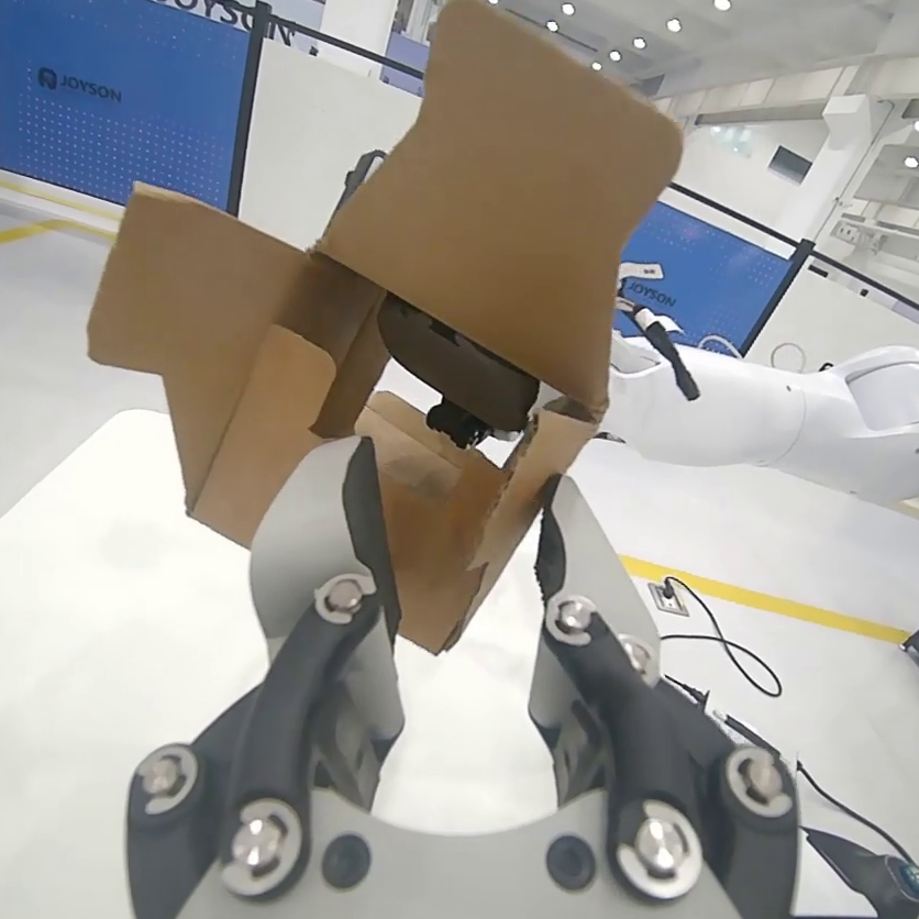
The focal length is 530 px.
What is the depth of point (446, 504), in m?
0.135
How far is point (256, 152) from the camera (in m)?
2.509
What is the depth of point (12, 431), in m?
1.302
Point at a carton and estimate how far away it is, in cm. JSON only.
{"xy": [500, 218], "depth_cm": 9.5}
